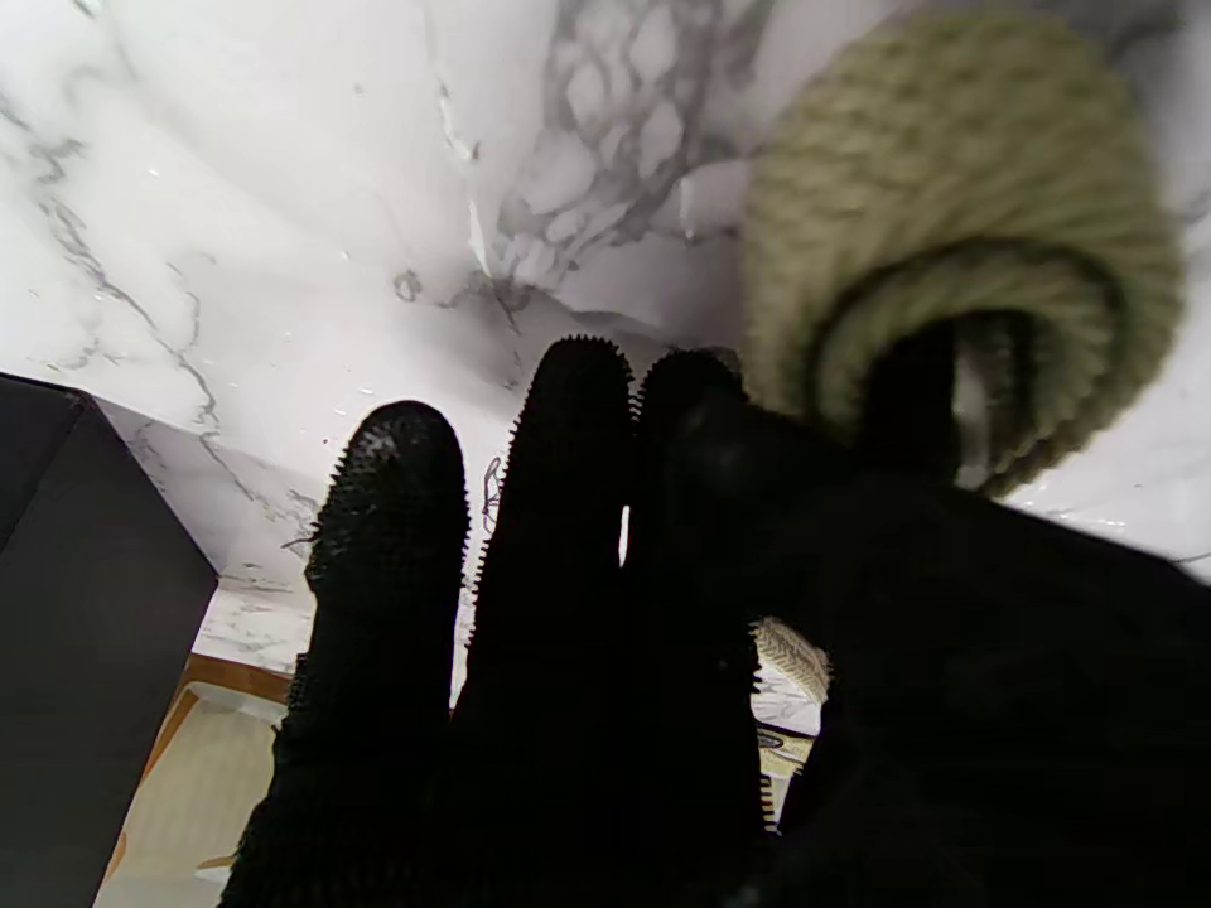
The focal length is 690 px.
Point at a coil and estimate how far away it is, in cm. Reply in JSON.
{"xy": [964, 241], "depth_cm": 8.1}
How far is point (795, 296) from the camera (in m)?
0.09
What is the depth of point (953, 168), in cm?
7.8
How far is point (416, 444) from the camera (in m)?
0.10
